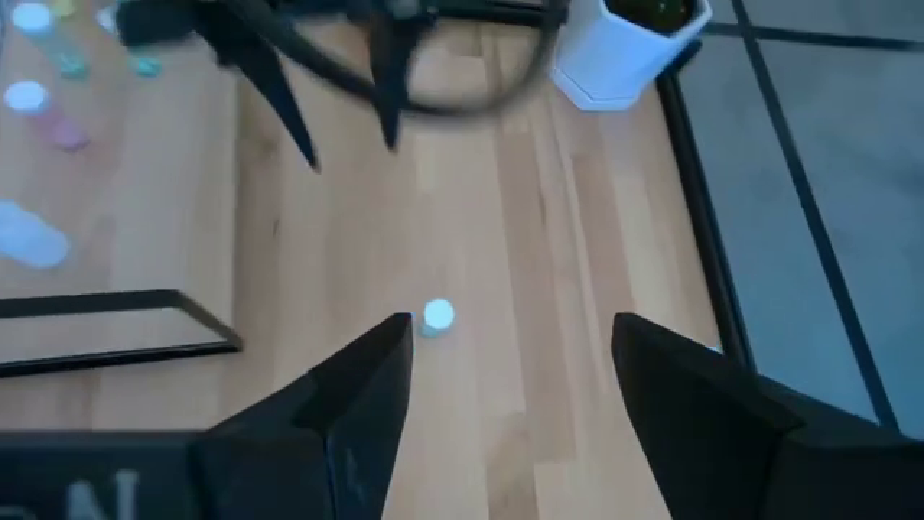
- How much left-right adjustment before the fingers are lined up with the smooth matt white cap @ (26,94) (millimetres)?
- Left by 341 mm.
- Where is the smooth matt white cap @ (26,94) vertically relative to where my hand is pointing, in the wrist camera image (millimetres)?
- Up by 48 mm.
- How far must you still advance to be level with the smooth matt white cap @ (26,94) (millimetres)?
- About 273 mm.
